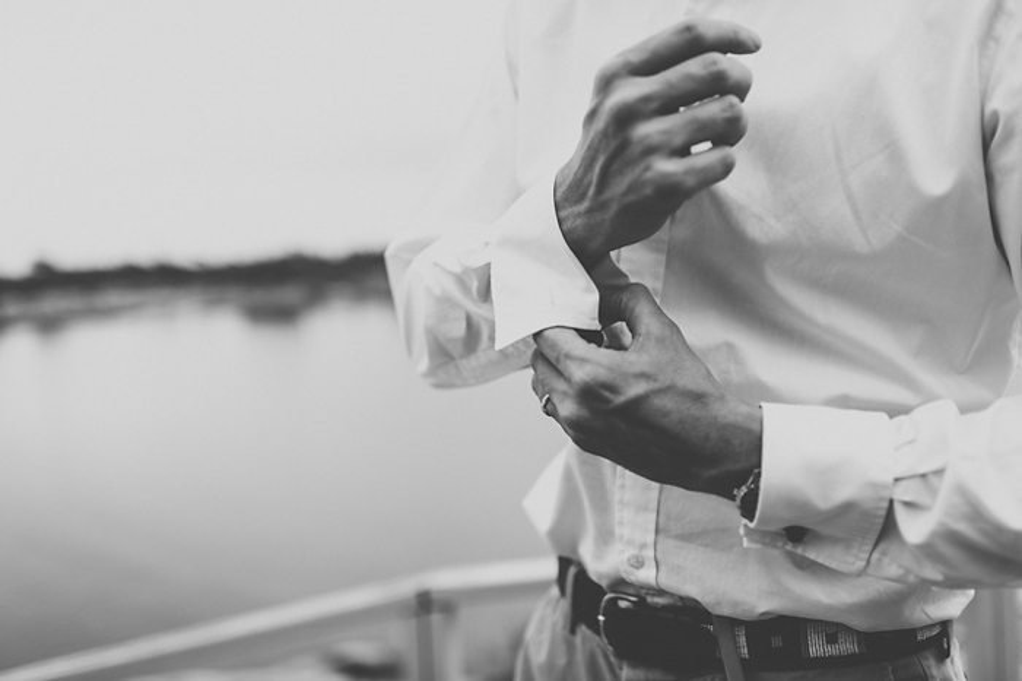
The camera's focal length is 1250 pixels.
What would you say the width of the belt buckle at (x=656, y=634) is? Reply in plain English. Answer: Close to 4 cm.
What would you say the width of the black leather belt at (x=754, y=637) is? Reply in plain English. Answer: Close to 4 cm.
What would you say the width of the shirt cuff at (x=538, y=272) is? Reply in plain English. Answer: Close to 7 cm.
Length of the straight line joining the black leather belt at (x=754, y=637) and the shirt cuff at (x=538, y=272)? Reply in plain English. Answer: The distance is about 29 cm.
